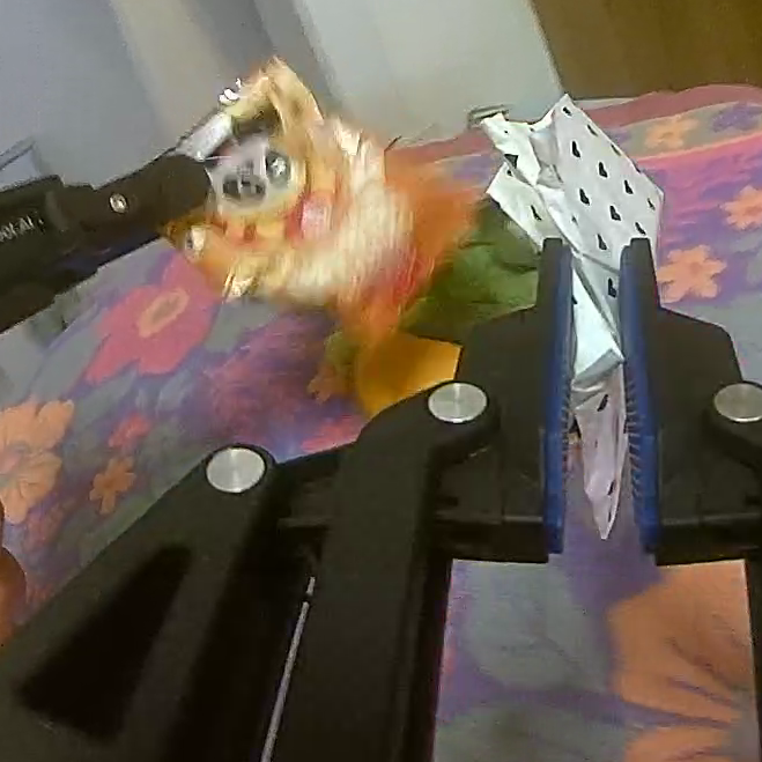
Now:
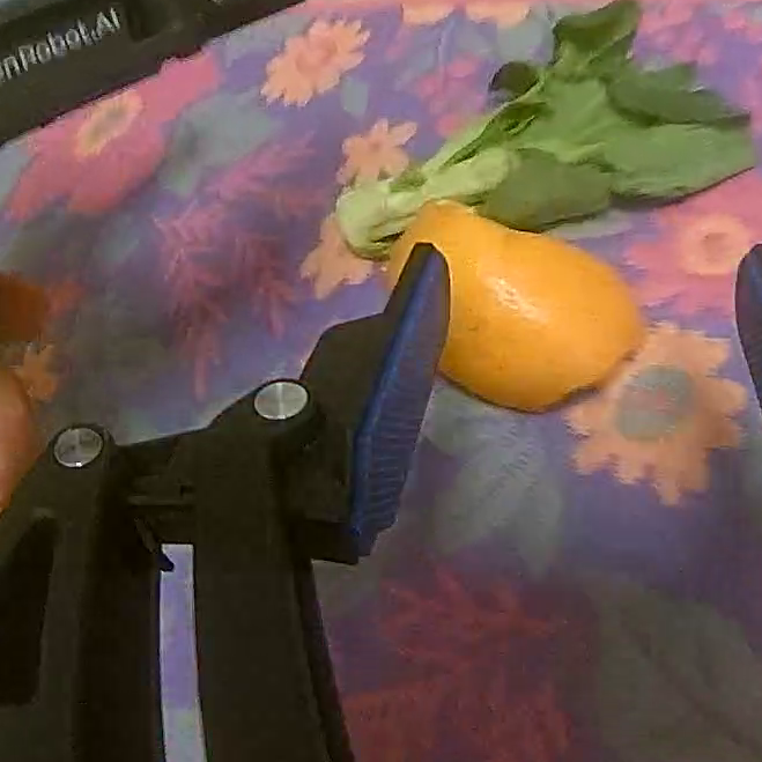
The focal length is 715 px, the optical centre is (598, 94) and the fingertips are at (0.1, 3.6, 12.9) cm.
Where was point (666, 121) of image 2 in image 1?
[534, 268]
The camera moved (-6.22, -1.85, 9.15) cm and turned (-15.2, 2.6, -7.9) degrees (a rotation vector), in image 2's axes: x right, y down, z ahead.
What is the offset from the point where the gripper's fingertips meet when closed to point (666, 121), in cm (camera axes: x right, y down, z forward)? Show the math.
Match in image 1: (534, 268)
Lens distortion: small
With the camera's turn undone = (534, 268) rotated by (15.2, -2.6, 7.9) degrees = (493, 64)
Disparity in x = 493 - 666 = -173 px
Pixels from centre = 493 - 598 = -105 px
Depth = (focal length * move right - pixels from centre * move ahead) / disparity = (715 * (-6.22) - (-105) * 9.15) / (-173) = (-4447.3 - (-960.75)) / (-173) = -3486.55 / (-173) = 20.2 cm
Right of the camera = (x - centre x) * depth / focal length = (666 - 598) * 20.2 / 715 = 1.9 cm
Down from the camera = (y - centre y) * depth / focal length = (121 - 94) * 20.2 / 715 = 0.8 cm
From the fingertips = (right, down, depth) - fingertips = (1.9, 0.8, 20.2) - (0.1, 3.6, 12.9) = (1.8, -2.8, 7.3) cm
Between the fingers? no
